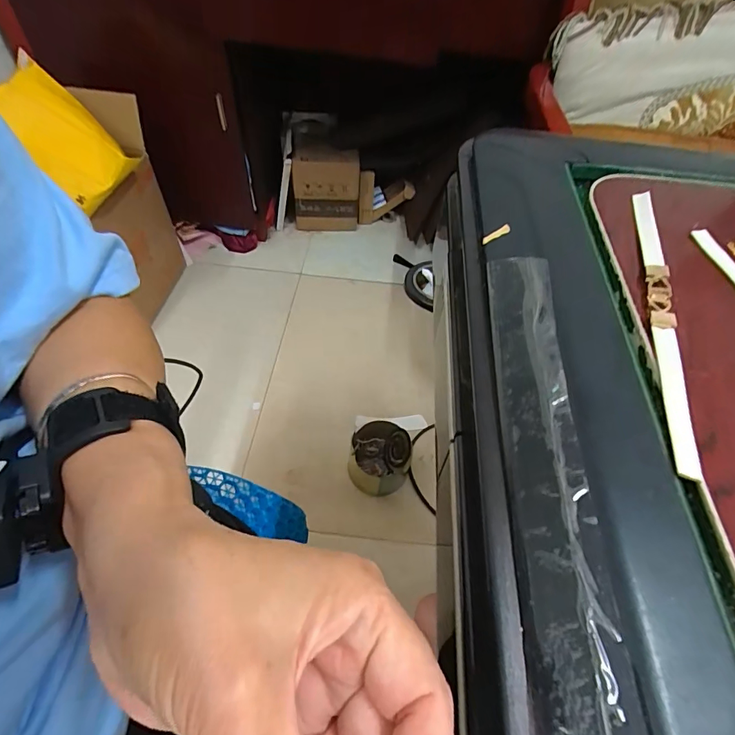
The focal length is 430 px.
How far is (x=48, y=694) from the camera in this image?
21.0 cm

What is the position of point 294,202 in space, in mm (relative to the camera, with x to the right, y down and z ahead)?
(-230, -524, 1362)

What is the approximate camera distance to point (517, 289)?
24.6 cm

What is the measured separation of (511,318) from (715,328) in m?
0.111

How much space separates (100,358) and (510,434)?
8.26 inches

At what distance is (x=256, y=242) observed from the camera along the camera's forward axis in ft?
4.518

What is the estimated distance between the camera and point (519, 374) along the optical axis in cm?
21.4

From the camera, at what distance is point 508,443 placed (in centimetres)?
19.5

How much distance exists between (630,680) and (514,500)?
0.066 meters

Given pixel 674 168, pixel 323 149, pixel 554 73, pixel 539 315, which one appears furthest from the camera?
pixel 323 149

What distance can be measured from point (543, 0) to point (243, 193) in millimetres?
853

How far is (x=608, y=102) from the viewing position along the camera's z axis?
85.7 cm

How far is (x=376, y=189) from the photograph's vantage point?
4.635 ft

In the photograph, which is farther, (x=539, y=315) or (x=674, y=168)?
(x=674, y=168)

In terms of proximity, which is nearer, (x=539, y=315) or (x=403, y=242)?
(x=539, y=315)

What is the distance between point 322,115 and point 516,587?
1423mm

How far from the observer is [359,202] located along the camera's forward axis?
1.375 metres

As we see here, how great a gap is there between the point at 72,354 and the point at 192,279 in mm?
1220

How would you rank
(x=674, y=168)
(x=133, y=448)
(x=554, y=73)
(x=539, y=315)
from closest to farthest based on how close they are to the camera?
(x=133, y=448) < (x=539, y=315) < (x=674, y=168) < (x=554, y=73)

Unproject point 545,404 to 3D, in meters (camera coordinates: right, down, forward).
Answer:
(0.083, 0.017, 0.200)

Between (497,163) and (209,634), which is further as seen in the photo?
(497,163)

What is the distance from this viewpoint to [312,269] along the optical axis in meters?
1.344

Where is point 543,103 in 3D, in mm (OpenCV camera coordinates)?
(386, -577, 940)
